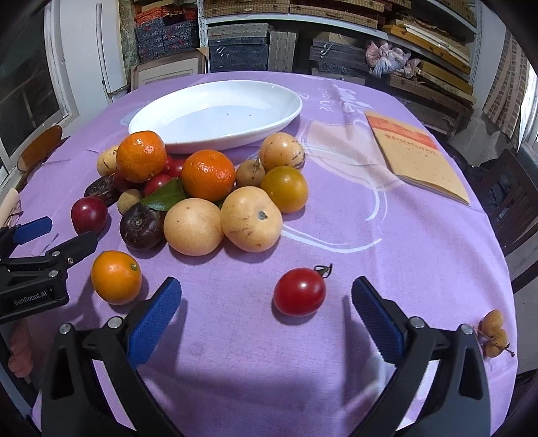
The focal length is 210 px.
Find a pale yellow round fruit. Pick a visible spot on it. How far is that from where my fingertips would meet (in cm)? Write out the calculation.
Where the fingertips would meet: at (267, 278), depth: about 12.9 cm
Pale yellow round fruit: at (193, 231), depth: about 12.9 cm
Ahead = object depth - fingertip depth = 12.9 - 12.9 = 0.0 cm
Right of the fingertips: about -4.8 cm
Down from the fingertips: about -3.0 cm
Total distance = sqrt(ahead^2 + right^2 + down^2) = sqrt(0.0^2 + (-4.8)^2 + (-3.0)^2) = 5.7 cm
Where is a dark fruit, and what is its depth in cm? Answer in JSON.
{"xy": [88, 211], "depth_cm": 13.7}
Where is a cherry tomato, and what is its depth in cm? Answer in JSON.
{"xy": [299, 291], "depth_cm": 10.7}
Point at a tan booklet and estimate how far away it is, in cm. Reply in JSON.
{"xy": [412, 154], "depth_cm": 24.0}
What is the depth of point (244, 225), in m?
0.127
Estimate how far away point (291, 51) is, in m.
0.971
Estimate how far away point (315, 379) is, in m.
0.095
